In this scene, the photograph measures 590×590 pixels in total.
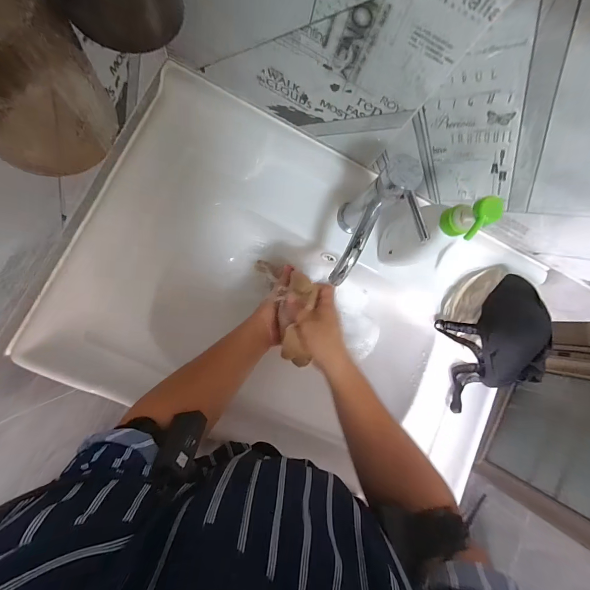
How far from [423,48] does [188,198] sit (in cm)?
36.8

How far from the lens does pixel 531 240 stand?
47.7 centimetres

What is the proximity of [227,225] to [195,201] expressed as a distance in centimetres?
6.7

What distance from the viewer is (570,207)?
384 mm

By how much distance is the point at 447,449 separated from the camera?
50.0cm

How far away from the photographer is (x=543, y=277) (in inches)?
20.54

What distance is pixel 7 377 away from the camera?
0.410 meters

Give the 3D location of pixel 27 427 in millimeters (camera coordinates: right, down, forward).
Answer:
(-536, 267, 581)

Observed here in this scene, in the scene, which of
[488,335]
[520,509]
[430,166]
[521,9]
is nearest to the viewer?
[521,9]

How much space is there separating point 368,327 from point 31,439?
0.722m

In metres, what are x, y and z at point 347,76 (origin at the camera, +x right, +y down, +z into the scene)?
(0.061, -0.250, 0.337)

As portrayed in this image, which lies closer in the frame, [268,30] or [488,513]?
[268,30]

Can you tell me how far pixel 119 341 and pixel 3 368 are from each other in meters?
0.145

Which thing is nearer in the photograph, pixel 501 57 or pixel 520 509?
pixel 501 57

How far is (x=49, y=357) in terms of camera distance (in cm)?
39.7

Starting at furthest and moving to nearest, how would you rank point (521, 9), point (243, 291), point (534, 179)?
point (243, 291)
point (534, 179)
point (521, 9)

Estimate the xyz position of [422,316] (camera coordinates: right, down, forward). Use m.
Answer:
(0.237, 0.040, 0.547)

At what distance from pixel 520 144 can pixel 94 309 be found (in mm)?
578

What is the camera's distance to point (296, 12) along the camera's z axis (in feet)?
0.969

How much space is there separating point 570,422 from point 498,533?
53.2 cm

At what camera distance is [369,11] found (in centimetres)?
26.7

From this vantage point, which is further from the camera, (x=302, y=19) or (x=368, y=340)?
(x=368, y=340)

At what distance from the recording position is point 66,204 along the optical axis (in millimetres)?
369
